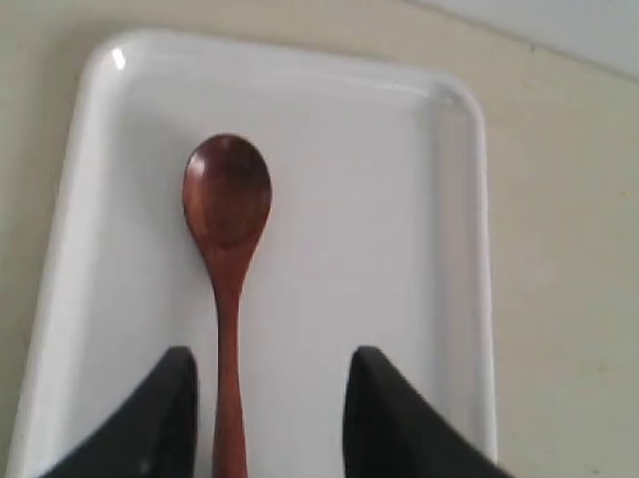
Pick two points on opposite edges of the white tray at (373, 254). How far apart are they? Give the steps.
True span ≈ 19.5 cm
Edges: (45, 273), (490, 339)
Span in the image = sqrt((490 - 45)^2 + (339 - 273)^2) = 450 px
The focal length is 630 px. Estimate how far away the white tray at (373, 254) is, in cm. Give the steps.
Depth = focal length * true span / span in the image = 630 * 19.5 / 450 = 27.3 cm
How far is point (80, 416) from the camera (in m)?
0.26
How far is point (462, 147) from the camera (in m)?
0.31
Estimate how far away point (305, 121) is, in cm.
31.0
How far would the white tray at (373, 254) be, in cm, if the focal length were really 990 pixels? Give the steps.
Depth = focal length * true span / span in the image = 990 * 19.5 / 450 = 42.9 cm
